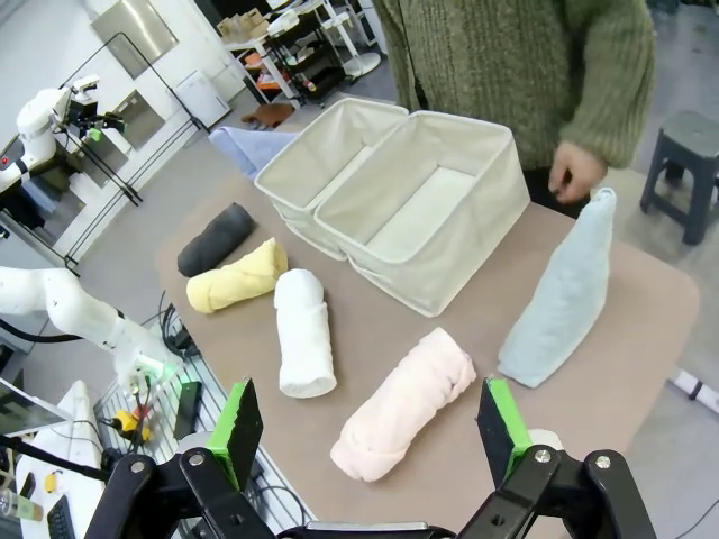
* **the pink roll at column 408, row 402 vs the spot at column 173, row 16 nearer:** The pink roll at column 408, row 402.
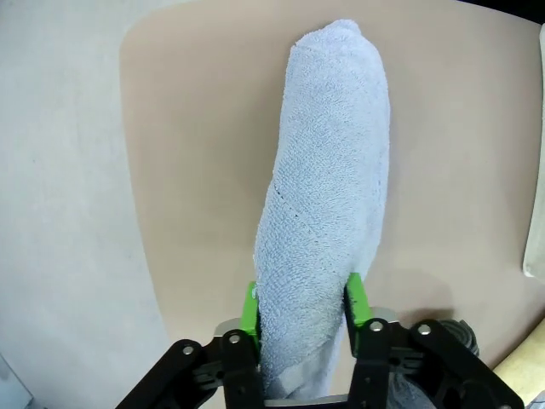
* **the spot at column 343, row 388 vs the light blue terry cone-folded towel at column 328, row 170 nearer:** The light blue terry cone-folded towel at column 328, row 170.
